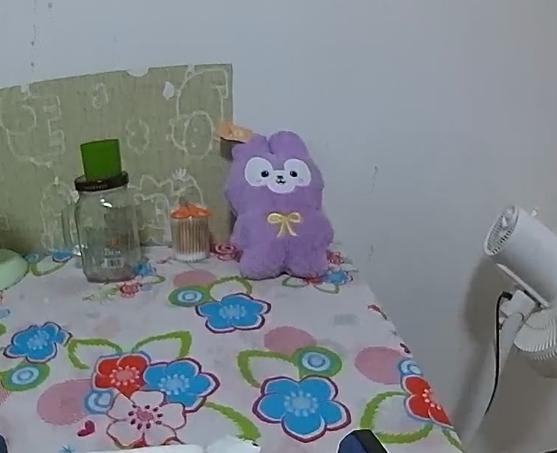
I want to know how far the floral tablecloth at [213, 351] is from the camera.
0.43 meters from the camera.

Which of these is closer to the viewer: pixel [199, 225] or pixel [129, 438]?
Pixel [129, 438] is closer.

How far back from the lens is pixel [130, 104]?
0.66 meters or so.

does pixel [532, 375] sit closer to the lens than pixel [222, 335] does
No

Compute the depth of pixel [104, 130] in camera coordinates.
0.66 meters or so.

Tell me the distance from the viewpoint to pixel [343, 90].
That's 0.70 meters.

